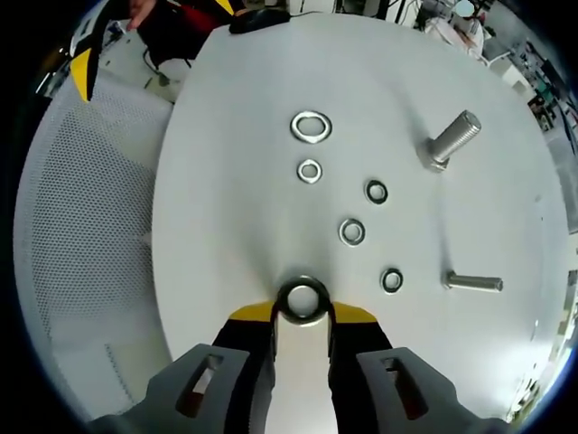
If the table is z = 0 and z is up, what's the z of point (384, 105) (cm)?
Around 0.0 cm
